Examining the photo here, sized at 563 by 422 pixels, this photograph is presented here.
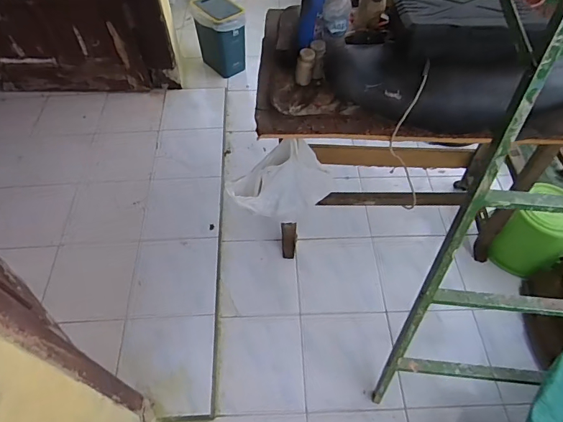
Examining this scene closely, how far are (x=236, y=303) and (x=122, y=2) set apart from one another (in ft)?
4.529

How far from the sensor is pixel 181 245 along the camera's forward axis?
62.79 inches

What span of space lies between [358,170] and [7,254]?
4.625 feet

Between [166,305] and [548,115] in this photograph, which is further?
[166,305]

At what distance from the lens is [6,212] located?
5.378 feet

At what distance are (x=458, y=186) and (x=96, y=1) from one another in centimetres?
175.4

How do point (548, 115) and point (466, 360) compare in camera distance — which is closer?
point (548, 115)

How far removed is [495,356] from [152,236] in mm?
1328

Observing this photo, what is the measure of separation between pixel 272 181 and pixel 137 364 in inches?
29.93

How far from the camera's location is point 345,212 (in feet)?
5.390

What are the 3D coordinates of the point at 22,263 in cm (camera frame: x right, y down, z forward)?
(-95.2, 18.8, 153.7)

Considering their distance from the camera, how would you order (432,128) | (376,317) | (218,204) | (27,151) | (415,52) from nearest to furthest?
1. (415,52)
2. (432,128)
3. (376,317)
4. (218,204)
5. (27,151)

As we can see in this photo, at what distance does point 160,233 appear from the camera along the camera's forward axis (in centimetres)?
163.4

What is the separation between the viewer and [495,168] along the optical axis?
759 millimetres

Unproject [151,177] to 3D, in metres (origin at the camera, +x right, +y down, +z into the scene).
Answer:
(-0.550, -0.144, 1.745)

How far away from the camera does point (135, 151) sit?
1845 millimetres

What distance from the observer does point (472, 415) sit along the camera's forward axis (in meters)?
1.385

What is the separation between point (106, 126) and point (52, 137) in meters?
0.247

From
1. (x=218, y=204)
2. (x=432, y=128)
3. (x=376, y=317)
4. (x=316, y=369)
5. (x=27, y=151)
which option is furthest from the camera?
(x=27, y=151)

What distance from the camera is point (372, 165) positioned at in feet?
5.498

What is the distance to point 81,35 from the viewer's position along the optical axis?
1860mm

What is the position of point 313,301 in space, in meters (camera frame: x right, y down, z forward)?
(0.119, 0.329, 1.558)
